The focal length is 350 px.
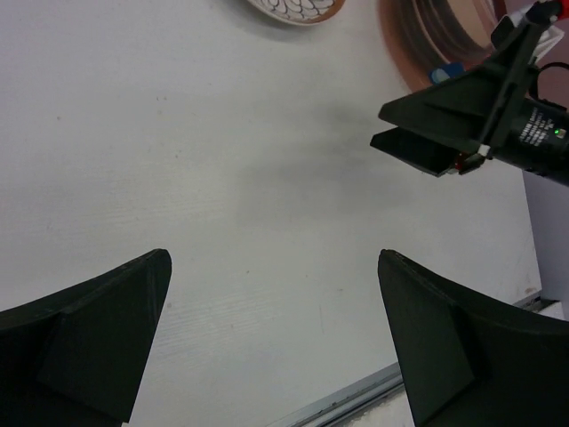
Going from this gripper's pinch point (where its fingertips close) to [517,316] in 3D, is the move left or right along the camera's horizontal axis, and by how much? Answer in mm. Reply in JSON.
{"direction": "right", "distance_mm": 57}

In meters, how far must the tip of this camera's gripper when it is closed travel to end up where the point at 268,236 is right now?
0.230

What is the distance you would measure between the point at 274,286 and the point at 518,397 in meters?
0.321

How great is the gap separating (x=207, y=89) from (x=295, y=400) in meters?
0.345

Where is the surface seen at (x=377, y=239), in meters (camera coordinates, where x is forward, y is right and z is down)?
(0.466, 0.122, 0.028)

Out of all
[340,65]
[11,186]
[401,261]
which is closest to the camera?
[401,261]

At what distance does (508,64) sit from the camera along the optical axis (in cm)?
25.7

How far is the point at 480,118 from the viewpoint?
0.265 metres

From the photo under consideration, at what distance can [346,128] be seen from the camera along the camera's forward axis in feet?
1.502

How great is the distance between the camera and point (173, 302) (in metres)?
0.320

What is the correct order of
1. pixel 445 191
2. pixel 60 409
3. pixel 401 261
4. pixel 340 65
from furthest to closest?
pixel 445 191 > pixel 340 65 > pixel 401 261 > pixel 60 409

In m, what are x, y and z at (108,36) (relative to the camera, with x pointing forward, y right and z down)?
(0.314, -0.163, -0.166)

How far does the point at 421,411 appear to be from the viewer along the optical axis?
0.340 ft

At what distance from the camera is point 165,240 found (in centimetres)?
32.2

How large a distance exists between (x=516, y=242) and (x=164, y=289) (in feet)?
2.357

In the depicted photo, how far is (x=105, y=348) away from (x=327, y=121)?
1.294 feet

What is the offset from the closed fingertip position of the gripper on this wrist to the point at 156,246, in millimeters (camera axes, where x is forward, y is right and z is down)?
(168, -114, 10)

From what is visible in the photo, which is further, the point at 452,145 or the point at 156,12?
the point at 156,12

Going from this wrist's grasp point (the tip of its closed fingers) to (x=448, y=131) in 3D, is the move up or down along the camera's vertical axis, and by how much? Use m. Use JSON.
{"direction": "up", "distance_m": 0.085}

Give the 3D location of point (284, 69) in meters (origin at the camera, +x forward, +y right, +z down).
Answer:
(0.415, -0.003, -0.178)

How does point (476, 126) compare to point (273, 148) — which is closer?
point (476, 126)

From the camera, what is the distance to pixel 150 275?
129 millimetres

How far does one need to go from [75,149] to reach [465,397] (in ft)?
1.053

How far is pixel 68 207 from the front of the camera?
28.4 cm

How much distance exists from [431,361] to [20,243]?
29.9 centimetres

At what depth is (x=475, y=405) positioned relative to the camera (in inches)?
2.98

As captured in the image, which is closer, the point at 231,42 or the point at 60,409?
the point at 60,409
